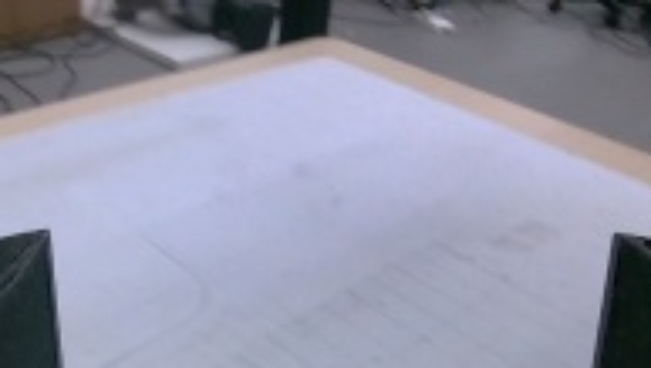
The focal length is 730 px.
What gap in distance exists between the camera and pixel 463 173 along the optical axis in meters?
0.528

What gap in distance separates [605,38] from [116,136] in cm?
316.6

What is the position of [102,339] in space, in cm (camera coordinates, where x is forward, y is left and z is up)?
(32.9, 10.4, -7.2)

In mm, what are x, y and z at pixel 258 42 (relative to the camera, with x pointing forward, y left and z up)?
(2558, 240, 485)

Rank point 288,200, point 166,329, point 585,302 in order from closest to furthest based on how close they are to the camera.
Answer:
point 166,329 < point 585,302 < point 288,200

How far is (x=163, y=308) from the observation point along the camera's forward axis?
355 mm

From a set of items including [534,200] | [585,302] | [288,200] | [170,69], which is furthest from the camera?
[170,69]

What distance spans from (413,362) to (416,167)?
0.209 m

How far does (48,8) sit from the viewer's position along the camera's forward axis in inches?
97.59

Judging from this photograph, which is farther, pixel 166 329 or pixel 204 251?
pixel 204 251

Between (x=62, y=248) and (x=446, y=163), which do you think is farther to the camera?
(x=446, y=163)

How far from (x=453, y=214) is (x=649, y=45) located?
3180mm

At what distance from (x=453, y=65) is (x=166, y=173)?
2.437 metres

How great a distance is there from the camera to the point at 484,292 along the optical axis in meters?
0.404

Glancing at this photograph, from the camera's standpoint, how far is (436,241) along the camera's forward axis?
44.4 cm

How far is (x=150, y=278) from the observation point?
37.6 centimetres

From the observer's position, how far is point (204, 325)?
0.347 m

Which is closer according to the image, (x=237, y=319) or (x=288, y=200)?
(x=237, y=319)

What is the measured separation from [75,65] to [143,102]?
1928mm

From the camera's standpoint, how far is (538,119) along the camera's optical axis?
67.0cm

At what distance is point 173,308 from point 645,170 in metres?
0.410

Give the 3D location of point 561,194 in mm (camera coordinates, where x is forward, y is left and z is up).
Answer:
(518, -159, -8)

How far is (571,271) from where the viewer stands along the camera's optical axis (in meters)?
0.434
